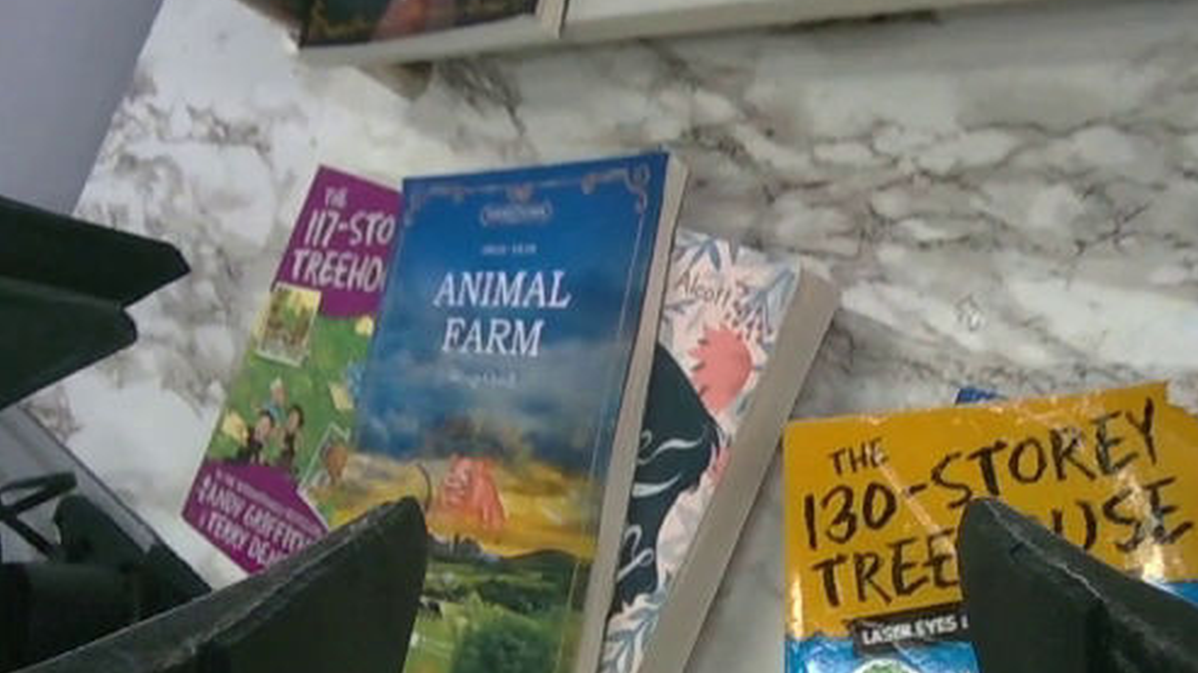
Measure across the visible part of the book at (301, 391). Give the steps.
Real size ≈ 19.6 cm
Endpoints: (236, 564), (381, 185)
Size in pixels = √((381 − 236)² + (564 − 185)²) = 406 px
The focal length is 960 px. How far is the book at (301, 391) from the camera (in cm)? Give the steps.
Depth = focal length × real size ÷ size in pixels = 960 × 19.6 ÷ 406 = 46.3 cm
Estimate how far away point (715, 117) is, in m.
0.403
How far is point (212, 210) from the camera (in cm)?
56.8
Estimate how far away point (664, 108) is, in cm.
41.7
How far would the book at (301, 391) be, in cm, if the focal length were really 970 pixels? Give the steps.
Depth = focal length × real size ÷ size in pixels = 970 × 19.6 ÷ 406 = 46.8 cm
